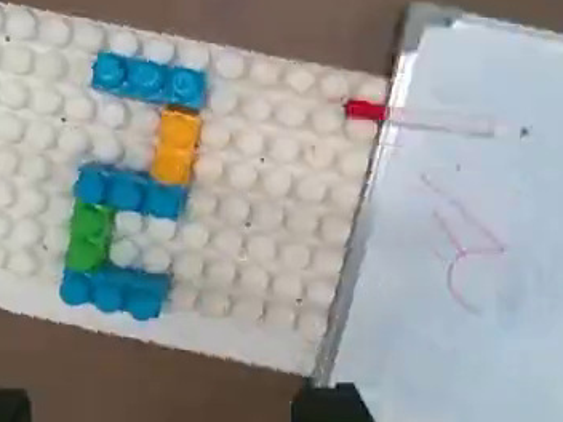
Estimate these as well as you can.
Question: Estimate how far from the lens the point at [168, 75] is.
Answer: That's 50.2 centimetres.

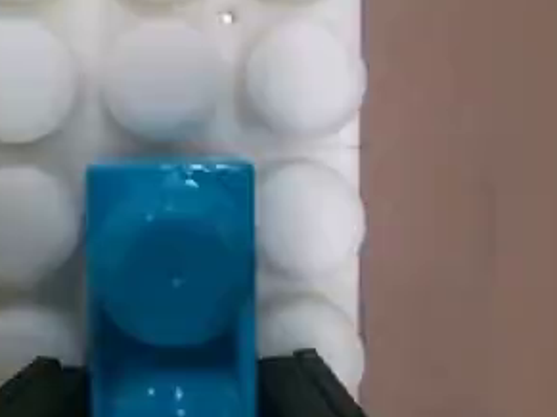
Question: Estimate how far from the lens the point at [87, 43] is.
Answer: That's 16.3 centimetres.

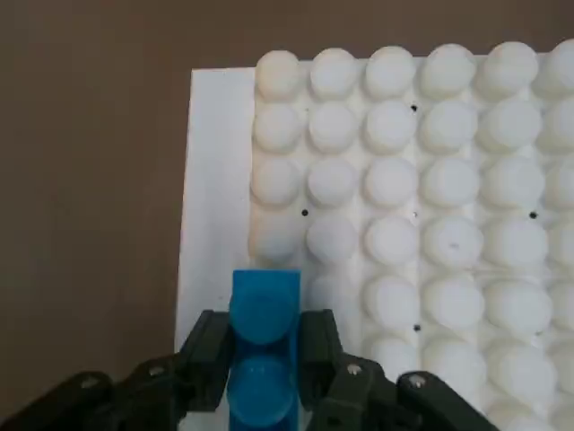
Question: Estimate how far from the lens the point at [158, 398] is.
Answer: That's 9.2 centimetres.

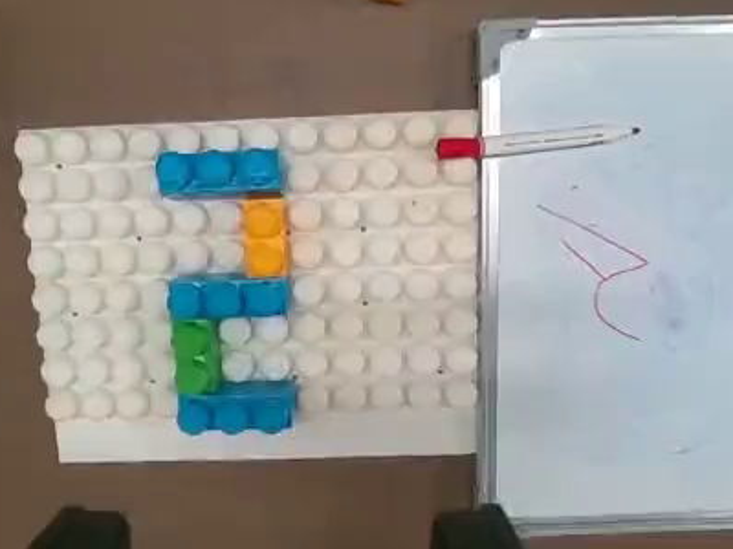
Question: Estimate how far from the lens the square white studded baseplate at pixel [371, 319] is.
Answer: That's 59.5 centimetres.

